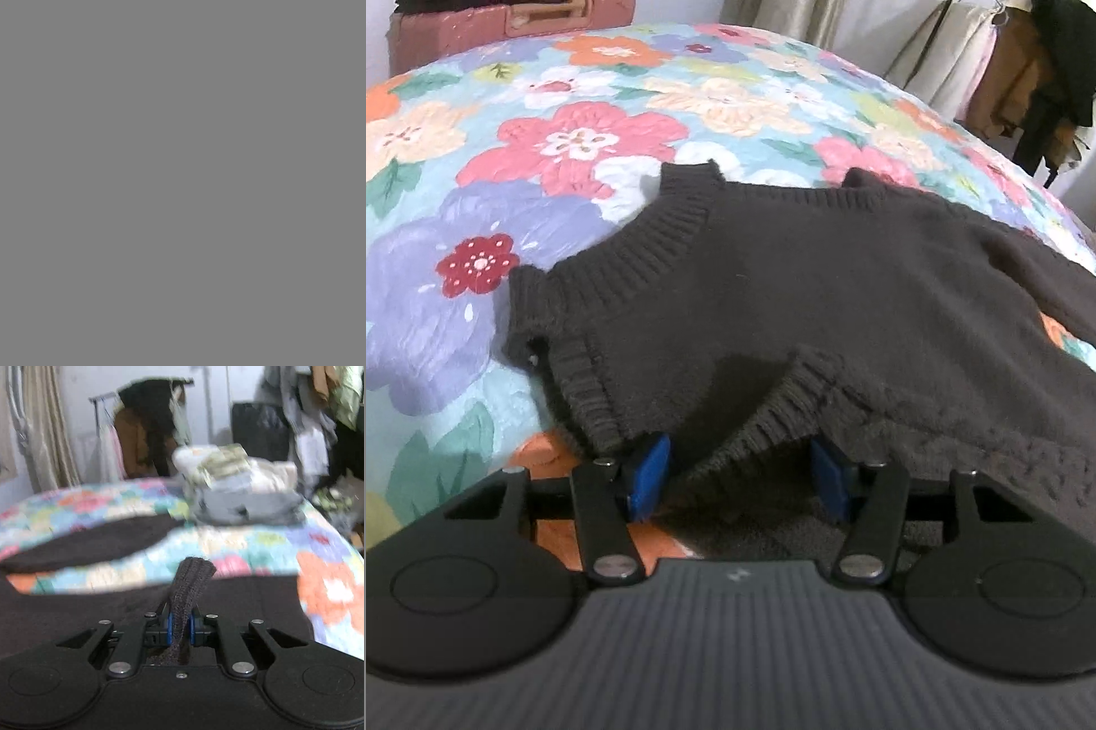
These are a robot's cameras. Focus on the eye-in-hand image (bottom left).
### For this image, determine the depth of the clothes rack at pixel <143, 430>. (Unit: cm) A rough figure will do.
104 centimeters

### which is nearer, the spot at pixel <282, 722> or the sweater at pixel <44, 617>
the spot at pixel <282, 722>

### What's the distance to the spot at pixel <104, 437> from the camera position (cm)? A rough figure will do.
101 centimeters

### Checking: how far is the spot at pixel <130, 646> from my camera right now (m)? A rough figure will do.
0.07 meters

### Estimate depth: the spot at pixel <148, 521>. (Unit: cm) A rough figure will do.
47 centimeters

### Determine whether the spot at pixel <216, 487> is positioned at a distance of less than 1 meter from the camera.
yes

